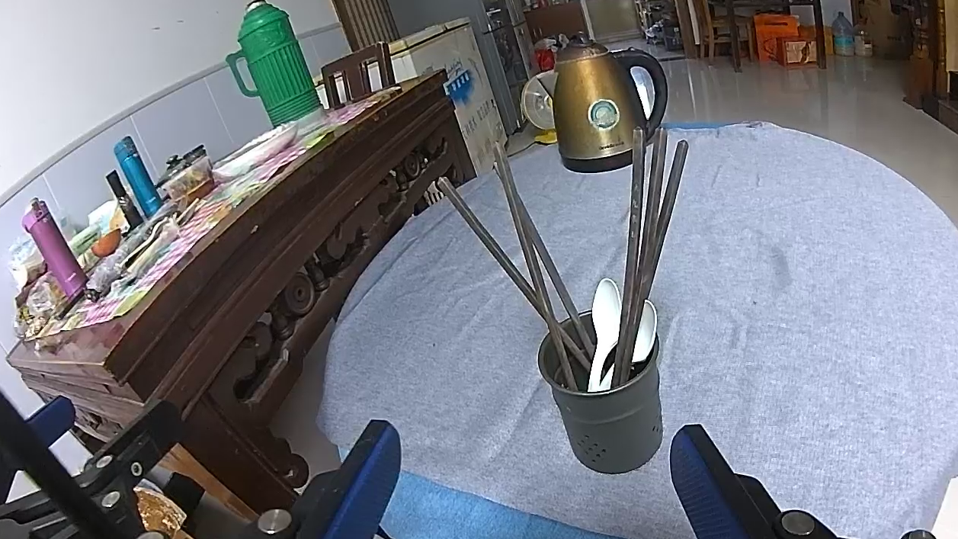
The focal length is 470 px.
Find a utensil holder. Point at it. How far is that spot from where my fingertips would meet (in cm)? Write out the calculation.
Where the fingertips would meet: pixel (534, 432), depth ≈ 12.9 cm
Utensil holder: pixel (614, 427), depth ≈ 29.9 cm
Ahead = object depth − fingertip depth = 29.9 − 12.9 = 17.0 cm
Right of the fingertips ≈ 5.4 cm
Down from the fingertips ≈ 4.5 cm
Distance = √(ahead² + right² + down²) = √(17.0² + 5.4² + 4.5²) = 18.4 cm
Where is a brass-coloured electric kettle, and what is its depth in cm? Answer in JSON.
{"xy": [597, 104], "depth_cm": 70.7}
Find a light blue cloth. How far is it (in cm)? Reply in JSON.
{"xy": [818, 296], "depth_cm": 41.4}
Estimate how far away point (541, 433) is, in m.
0.383
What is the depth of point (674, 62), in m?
3.865
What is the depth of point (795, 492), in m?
0.276
